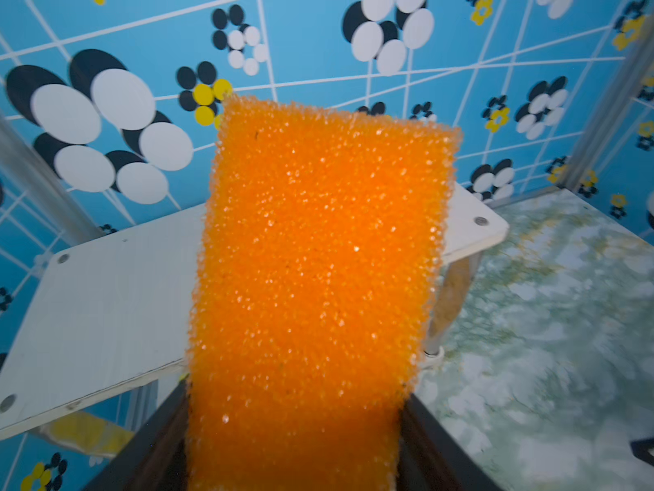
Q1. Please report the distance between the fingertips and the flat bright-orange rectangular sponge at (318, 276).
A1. about 1.8 inches

